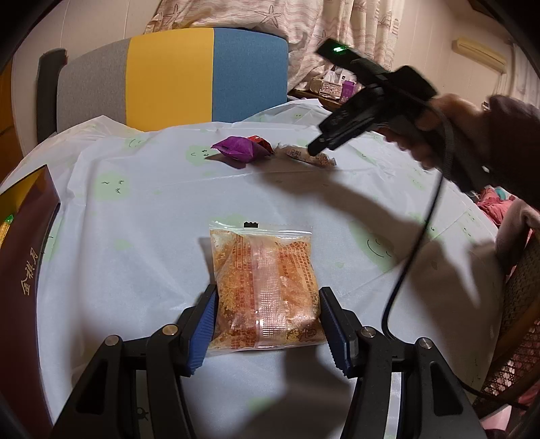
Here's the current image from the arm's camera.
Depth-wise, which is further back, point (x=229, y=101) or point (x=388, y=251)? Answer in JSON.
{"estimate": "point (x=229, y=101)"}

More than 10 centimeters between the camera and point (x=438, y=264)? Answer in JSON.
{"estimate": true}

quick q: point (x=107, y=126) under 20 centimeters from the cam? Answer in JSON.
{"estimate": false}

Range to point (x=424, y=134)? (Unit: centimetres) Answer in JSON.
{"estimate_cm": 13.6}

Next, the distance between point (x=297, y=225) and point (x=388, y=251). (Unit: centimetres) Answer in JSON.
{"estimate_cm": 9.2}

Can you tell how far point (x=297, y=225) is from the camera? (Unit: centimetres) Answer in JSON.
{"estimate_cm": 17.8}

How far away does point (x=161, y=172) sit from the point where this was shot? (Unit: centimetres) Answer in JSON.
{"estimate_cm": 20.7}

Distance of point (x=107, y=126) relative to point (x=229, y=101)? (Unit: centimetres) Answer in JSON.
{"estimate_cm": 51.9}

